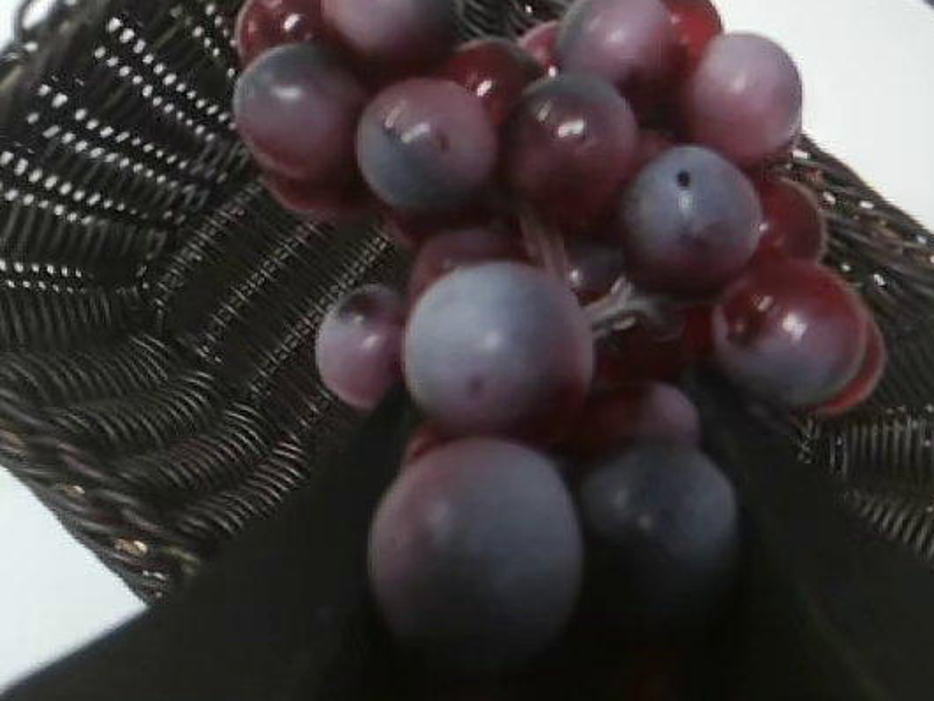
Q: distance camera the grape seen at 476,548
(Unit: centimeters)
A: 7.2 centimeters.
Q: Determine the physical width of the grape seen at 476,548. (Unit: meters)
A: 0.019 meters.
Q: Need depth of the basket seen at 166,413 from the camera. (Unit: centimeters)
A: 27.9 centimeters.
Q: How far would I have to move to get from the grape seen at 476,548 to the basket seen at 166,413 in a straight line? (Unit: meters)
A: 0.241 meters.
